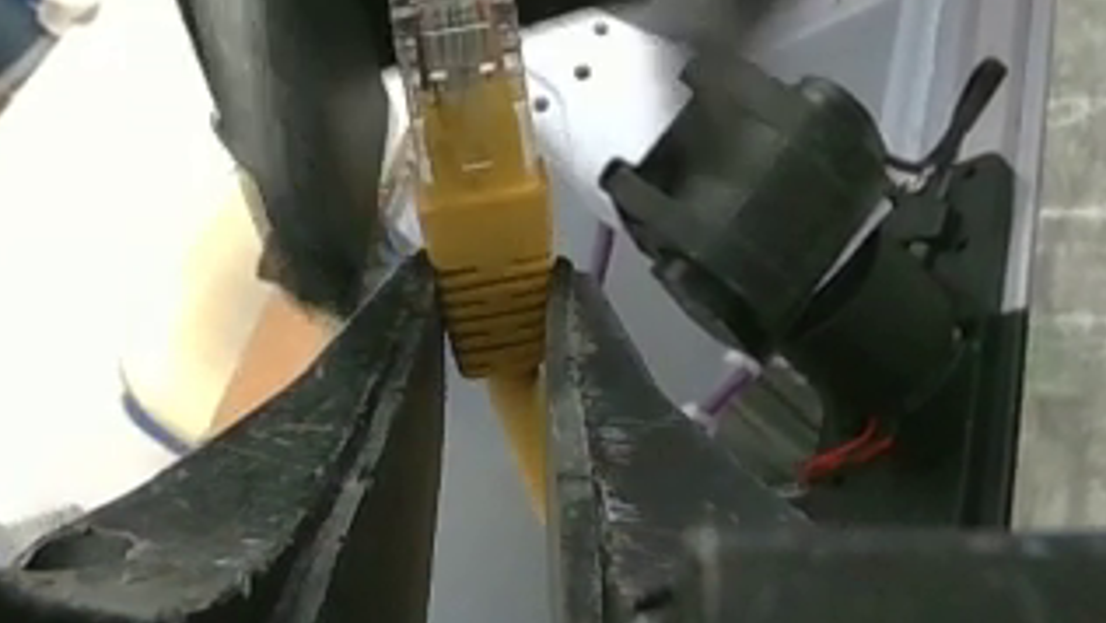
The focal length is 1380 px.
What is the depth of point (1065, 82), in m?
0.585
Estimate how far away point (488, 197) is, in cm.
13.9
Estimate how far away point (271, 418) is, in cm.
9.8
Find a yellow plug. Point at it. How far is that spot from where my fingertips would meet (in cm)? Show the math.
Where the fingertips would meet: pixel (494, 296), depth ~ 14.9 cm
Yellow plug: pixel (467, 134), depth ~ 14.1 cm
Forward = object depth - fingertip depth = 14.1 - 14.9 = -0.8 cm
Right of the fingertips ~ -0.2 cm
Down from the fingertips ~ -1.7 cm
Straight-line distance = sqrt(forward**2 + right**2 + down**2) = sqrt((-0.8)**2 + (-0.2)**2 + (-1.7)**2) = 1.9 cm
